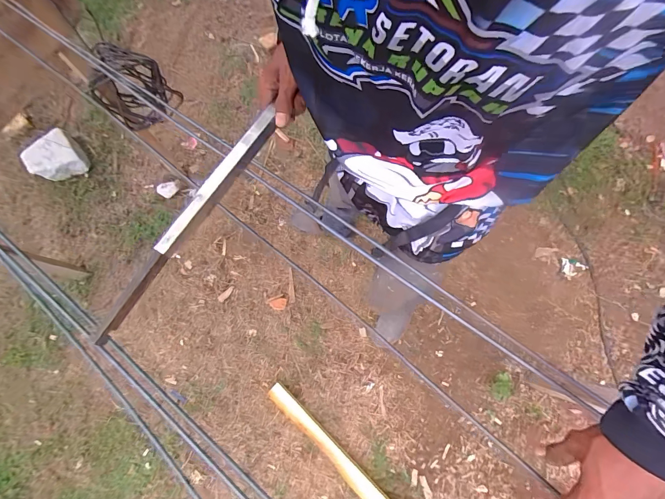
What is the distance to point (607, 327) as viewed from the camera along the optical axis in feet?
3.953

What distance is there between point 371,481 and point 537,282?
0.917 meters

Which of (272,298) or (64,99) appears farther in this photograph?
(64,99)

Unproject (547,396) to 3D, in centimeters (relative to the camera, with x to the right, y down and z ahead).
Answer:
(73.3, 50.0, 114.2)

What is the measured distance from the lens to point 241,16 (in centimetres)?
164.5

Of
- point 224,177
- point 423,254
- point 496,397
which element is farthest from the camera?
point 496,397

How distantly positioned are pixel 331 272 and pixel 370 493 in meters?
0.736

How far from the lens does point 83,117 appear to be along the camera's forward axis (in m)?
1.522

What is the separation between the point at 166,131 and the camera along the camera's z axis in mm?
1423

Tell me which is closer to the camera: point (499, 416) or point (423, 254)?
point (423, 254)

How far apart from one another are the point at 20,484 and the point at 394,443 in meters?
1.275

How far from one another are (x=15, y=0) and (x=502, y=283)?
4.891 feet

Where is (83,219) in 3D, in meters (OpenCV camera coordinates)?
(-1.048, -0.126, 1.411)

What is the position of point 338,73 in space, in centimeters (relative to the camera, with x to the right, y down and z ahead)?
(0.5, -16.3, 31.0)

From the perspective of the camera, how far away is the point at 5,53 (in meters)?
0.732

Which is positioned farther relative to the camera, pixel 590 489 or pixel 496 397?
pixel 496 397

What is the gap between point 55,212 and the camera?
1.444 meters

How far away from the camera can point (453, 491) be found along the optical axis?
1076mm

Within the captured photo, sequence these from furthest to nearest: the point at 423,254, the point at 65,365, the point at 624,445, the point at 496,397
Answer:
the point at 65,365
the point at 496,397
the point at 423,254
the point at 624,445

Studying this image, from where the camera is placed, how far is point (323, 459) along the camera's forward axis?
44.04 inches

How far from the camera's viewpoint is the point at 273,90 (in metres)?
0.441

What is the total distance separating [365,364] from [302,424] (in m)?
0.289
